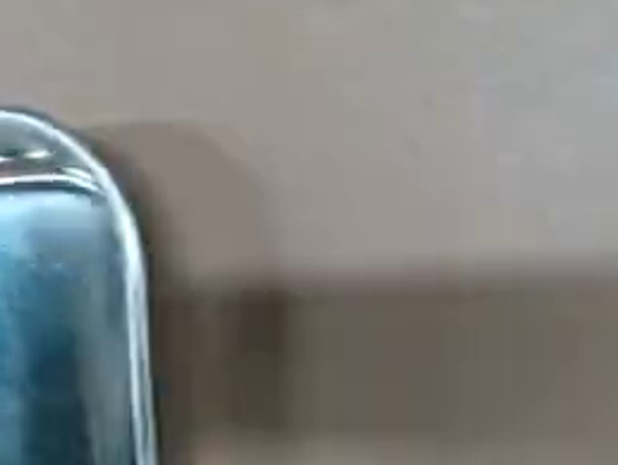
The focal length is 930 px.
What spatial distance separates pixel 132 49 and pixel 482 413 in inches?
3.59

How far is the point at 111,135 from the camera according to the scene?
0.581 feet

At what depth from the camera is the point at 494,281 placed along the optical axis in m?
0.158

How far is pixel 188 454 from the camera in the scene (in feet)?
0.572

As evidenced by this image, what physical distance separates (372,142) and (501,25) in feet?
0.090

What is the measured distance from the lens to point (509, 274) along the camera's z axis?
0.157 meters

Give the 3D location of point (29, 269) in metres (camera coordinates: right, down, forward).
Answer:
(-0.052, 0.007, 0.172)

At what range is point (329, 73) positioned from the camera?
0.541 feet

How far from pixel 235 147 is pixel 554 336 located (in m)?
0.064

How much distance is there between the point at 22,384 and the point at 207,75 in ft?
0.224

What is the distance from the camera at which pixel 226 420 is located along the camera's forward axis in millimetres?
172

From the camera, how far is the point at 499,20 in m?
0.157

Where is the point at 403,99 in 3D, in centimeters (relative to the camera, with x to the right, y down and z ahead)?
(1.6, -2.2, 16.1)

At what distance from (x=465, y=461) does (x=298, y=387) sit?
33mm

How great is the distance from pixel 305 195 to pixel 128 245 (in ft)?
0.108

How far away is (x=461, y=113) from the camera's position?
15.9cm

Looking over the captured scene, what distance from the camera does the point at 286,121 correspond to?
0.167 metres

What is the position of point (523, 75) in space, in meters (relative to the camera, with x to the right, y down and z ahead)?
(0.034, -0.024, 0.156)
